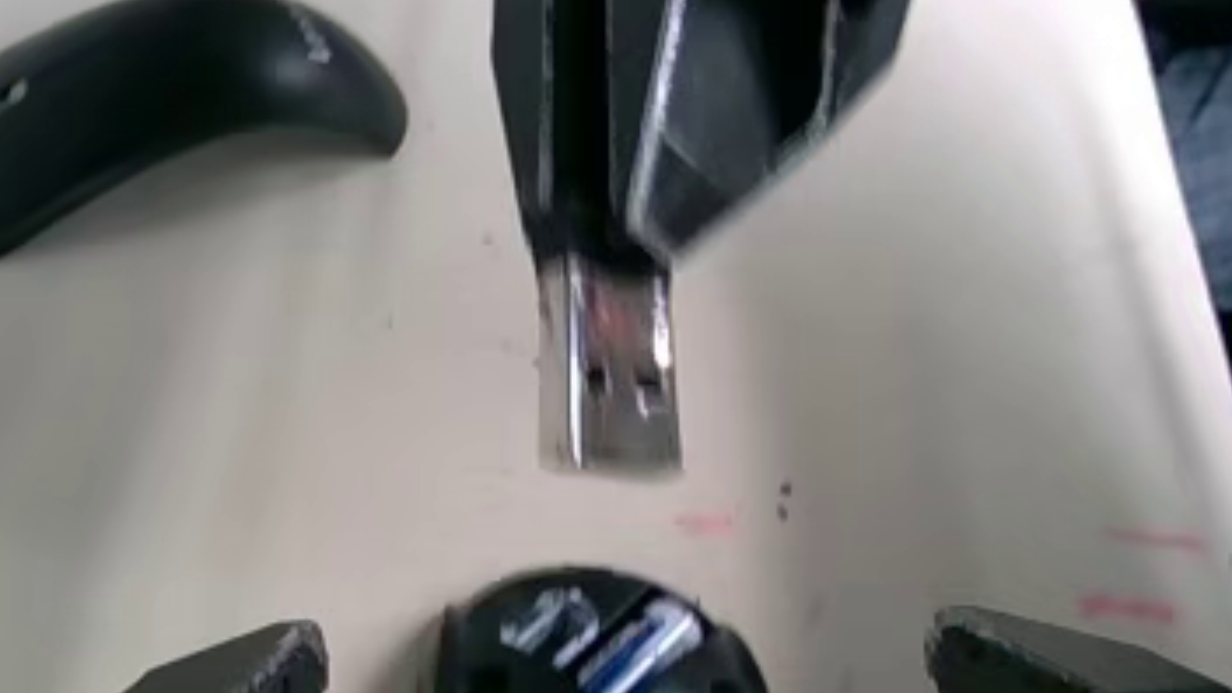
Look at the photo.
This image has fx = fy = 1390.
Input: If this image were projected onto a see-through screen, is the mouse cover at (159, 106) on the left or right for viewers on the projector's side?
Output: left
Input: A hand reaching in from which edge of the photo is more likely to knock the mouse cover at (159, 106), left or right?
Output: left
